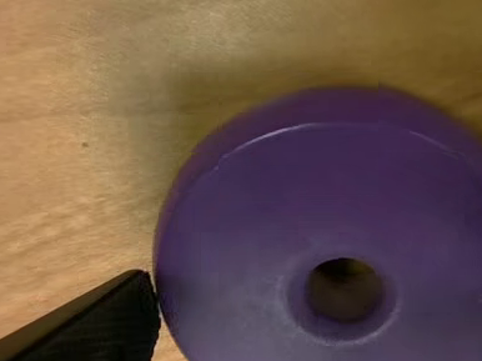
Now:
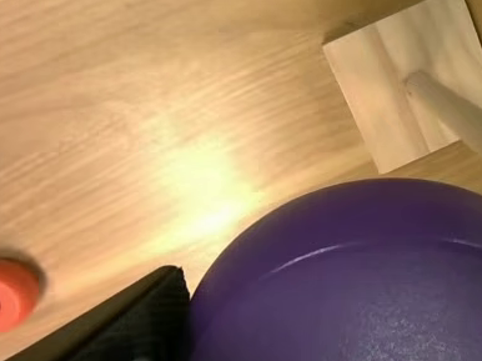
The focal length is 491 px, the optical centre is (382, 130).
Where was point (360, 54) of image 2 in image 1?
out of view
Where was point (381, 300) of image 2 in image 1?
moved
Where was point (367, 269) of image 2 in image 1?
moved
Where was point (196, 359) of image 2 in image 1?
on the gripper
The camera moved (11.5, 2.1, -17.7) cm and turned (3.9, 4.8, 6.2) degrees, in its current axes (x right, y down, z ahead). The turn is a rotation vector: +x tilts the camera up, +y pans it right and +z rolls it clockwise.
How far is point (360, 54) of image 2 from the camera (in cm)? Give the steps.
In image 1: out of view, so can't triangulate
Depth ≈ 27.1 cm
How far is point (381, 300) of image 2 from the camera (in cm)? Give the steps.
In image 1: it moved, so can't triangulate
Depth ≈ 7.6 cm
